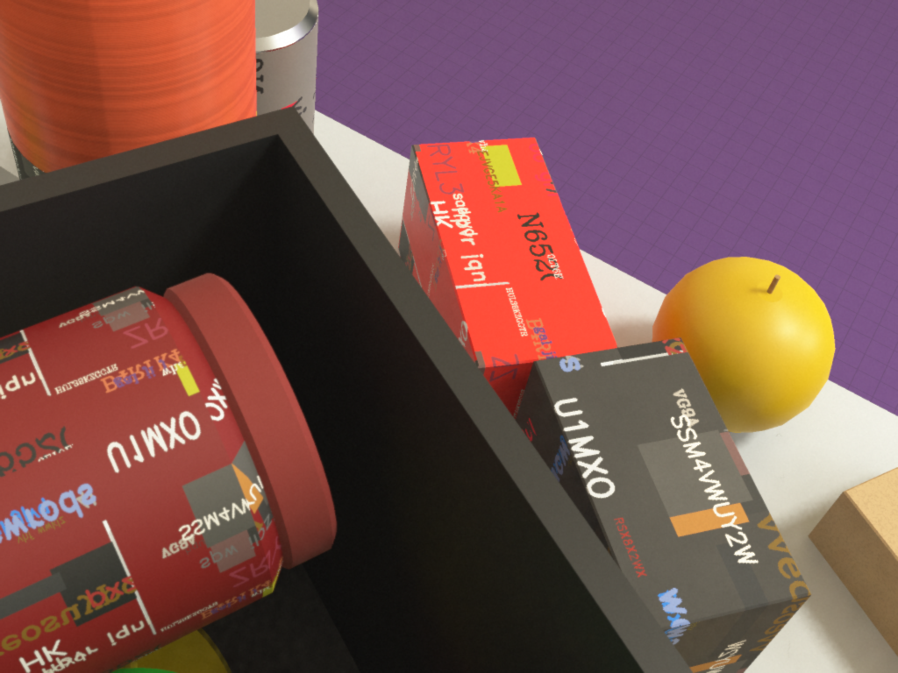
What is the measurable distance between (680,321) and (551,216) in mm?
76

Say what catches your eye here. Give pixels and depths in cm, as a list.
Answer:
- jar (146, 477): 24.1 cm

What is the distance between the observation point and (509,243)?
0.498 metres

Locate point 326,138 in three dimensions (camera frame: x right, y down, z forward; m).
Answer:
(-0.070, -0.113, 0.634)

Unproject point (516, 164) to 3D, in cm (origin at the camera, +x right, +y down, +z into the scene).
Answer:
(3.2, -8.2, 53.1)

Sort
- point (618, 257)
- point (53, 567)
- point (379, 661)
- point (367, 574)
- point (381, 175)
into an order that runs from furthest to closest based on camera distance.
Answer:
point (618, 257), point (381, 175), point (379, 661), point (367, 574), point (53, 567)

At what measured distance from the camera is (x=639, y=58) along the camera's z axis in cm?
194.4

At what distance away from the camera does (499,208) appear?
0.511m

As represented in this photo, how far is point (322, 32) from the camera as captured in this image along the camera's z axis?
1878 millimetres

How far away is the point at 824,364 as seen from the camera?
19.63 inches

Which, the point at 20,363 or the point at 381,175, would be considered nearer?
the point at 20,363

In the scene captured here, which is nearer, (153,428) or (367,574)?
(153,428)

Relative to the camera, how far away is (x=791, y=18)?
2077 millimetres

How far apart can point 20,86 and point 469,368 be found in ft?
0.608

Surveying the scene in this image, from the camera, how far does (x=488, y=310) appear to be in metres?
0.472

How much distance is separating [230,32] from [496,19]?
168.1 cm

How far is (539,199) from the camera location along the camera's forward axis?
0.518 m

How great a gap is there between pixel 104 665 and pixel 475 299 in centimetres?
25.4
